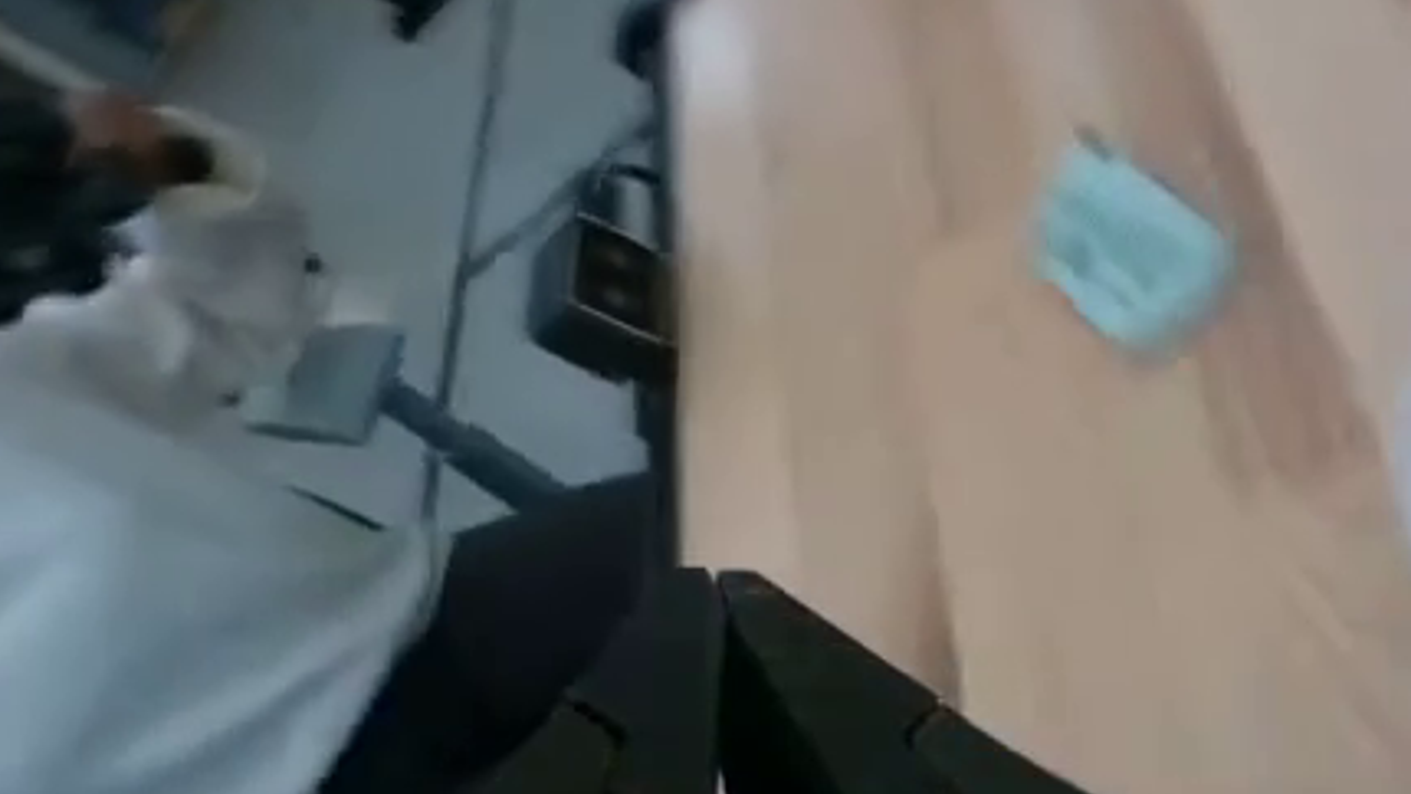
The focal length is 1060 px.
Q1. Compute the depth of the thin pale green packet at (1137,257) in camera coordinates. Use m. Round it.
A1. 0.25 m.

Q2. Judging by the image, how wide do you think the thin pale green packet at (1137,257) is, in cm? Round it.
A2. 3 cm.

